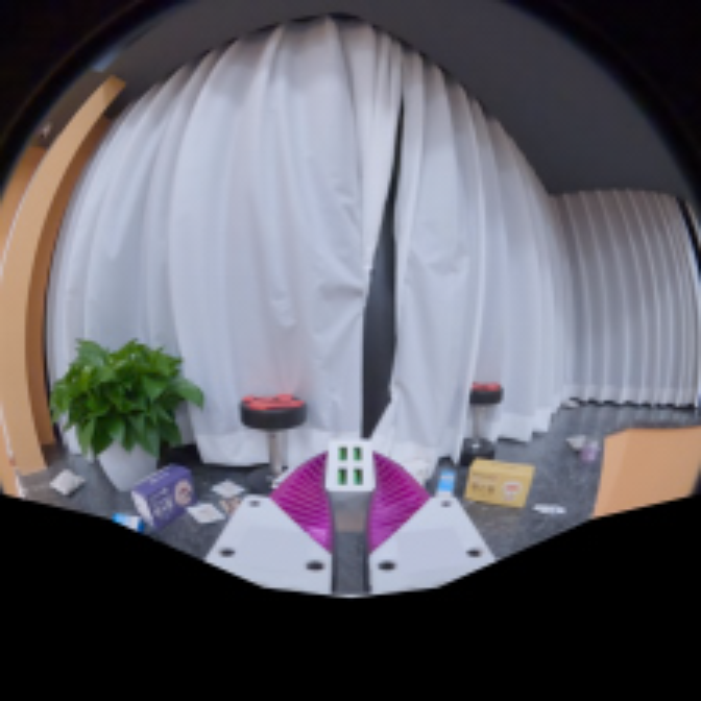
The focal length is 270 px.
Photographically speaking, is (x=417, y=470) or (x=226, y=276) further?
(x=417, y=470)

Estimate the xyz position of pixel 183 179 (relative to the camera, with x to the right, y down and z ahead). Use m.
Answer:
(-0.422, -0.427, 0.485)

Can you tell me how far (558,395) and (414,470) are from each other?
1248 millimetres

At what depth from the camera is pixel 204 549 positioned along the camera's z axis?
14.48 inches

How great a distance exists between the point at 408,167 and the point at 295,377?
25.30 inches

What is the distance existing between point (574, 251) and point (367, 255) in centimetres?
177.5

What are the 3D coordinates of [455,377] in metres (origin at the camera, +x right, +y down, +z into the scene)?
(0.291, 0.077, 0.723)

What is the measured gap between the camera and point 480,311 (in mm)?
750

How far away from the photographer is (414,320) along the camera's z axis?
2.275 feet

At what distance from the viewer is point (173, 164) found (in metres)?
0.512

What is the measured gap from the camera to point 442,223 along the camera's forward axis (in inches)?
25.15

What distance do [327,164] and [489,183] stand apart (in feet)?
2.061

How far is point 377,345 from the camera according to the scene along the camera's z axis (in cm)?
70.2

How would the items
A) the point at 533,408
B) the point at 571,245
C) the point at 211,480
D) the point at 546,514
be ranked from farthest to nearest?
the point at 571,245, the point at 533,408, the point at 211,480, the point at 546,514

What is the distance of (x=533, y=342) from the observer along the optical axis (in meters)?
0.887

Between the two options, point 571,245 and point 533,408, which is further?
point 571,245

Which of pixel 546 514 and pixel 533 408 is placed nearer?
pixel 546 514

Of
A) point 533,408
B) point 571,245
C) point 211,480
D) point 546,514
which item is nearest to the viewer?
point 546,514

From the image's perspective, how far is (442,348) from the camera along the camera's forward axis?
680mm

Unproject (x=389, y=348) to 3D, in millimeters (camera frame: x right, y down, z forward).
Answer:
(102, -1, 715)

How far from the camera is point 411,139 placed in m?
0.597

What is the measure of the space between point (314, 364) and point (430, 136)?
74.5 centimetres

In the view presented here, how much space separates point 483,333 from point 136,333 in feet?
3.805
